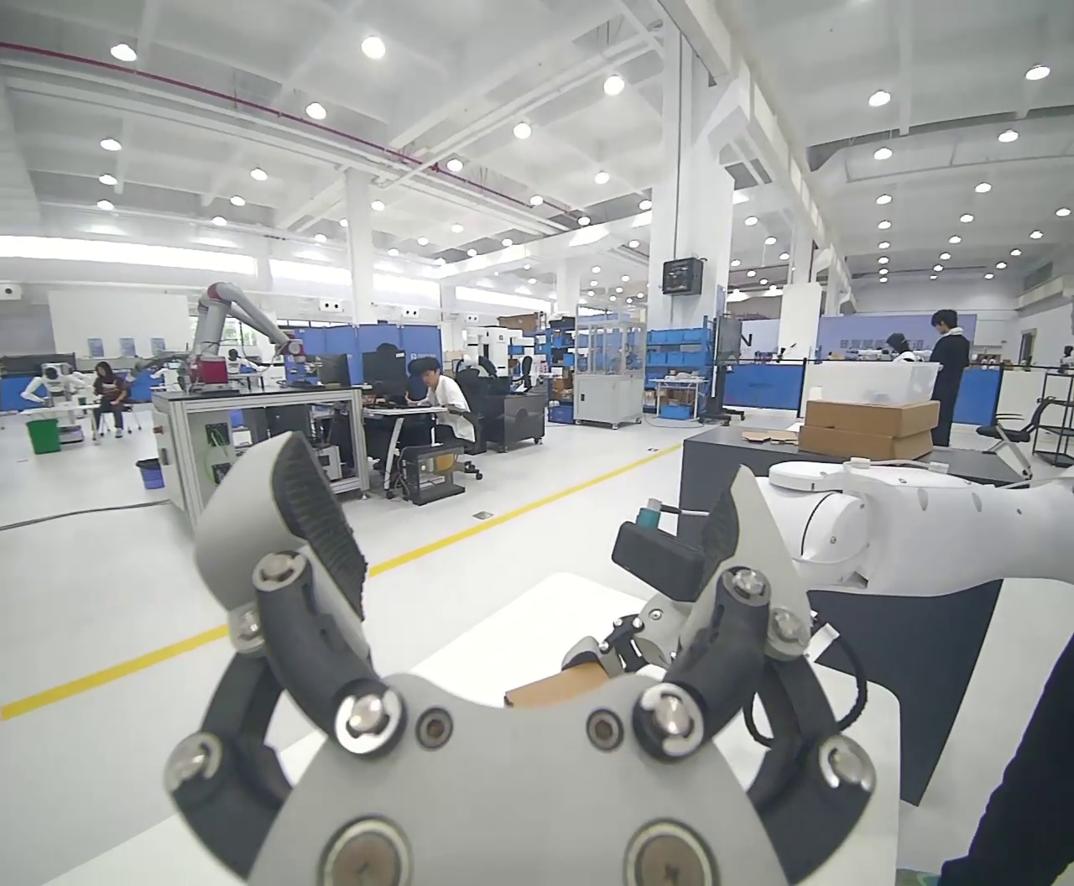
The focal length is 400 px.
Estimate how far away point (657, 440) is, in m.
5.065
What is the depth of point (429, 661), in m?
0.623
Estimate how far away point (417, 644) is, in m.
1.577
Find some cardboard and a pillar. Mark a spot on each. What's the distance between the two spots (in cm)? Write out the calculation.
Cardboard: at (829, 441), depth ≈ 96.8 cm
Pillar: at (359, 229), depth ≈ 570.9 cm
Difference in the image plane ≈ 446.7 cm
Depth difference = 570.9 − 96.8 = 474.1 cm
Total distance = √(difference in the image plane² + depth difference²) = √(446.7² + 474.1²) = 651.4 cm
